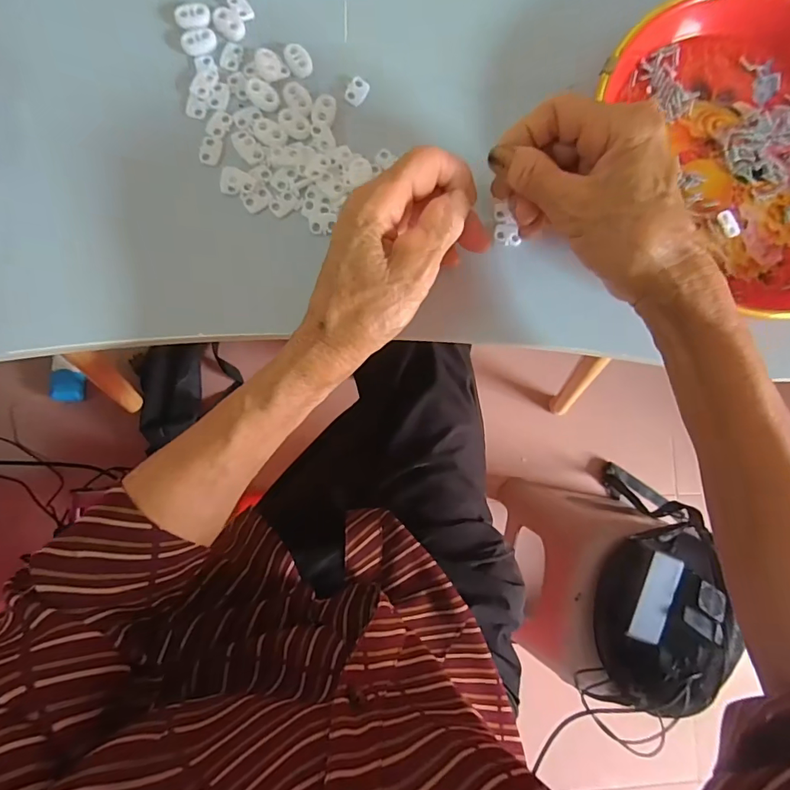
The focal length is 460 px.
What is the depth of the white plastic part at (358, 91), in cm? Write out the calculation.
Edges: (364, 80), (348, 103)
Real size ≈ 1.9 cm
Size in pixels = √((364 − 348)² + (103 − 80)²) = 28 px
Distance = focal length × real size ÷ size in pixels = 460 × 1.9 ÷ 28 = 31.2 cm
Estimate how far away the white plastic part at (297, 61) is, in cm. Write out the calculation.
Edges: (288, 44), (307, 77)
Real size ≈ 2.5 cm
Size in pixels = √((307 − 288)² + (77 − 44)²) = 38 px
Distance = focal length × real size ÷ size in pixels = 460 × 2.5 ÷ 38 = 30.3 cm
